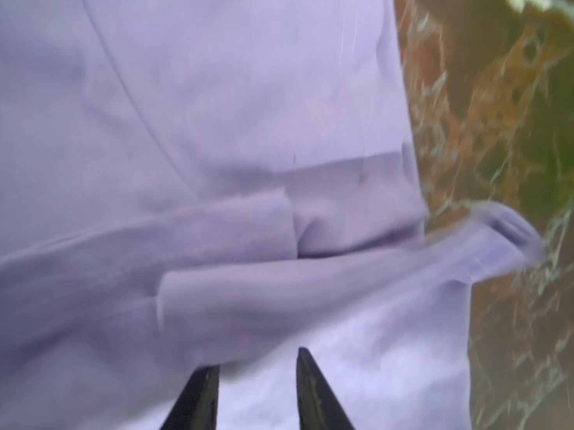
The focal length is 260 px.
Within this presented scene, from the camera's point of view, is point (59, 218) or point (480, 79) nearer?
point (59, 218)

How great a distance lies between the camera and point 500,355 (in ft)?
0.56

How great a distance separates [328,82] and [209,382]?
0.12m

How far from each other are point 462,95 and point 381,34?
0.06 meters

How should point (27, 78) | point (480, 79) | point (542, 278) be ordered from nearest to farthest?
point (27, 78) < point (480, 79) < point (542, 278)

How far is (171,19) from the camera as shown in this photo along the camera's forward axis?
0.10 metres

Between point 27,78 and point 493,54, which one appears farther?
point 493,54

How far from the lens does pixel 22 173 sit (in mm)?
85

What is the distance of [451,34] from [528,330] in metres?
0.17

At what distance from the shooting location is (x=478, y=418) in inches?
6.58

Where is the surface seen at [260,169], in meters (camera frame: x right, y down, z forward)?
(-0.012, -0.019, 0.115)

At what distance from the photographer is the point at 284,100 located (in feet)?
0.38

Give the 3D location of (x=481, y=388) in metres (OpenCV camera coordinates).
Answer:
(0.112, 0.095, 0.167)

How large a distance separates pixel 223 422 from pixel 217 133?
0.12m

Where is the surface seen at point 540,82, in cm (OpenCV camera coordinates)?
(14.7, -7.2, 17.1)

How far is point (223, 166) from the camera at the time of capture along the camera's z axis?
0.11 m

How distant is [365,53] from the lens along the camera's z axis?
0.13 meters

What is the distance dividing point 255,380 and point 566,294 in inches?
8.02

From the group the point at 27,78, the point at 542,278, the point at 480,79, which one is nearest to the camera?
the point at 27,78

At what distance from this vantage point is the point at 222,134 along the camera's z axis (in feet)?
0.35

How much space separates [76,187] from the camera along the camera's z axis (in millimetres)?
91

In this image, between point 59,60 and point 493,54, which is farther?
point 493,54
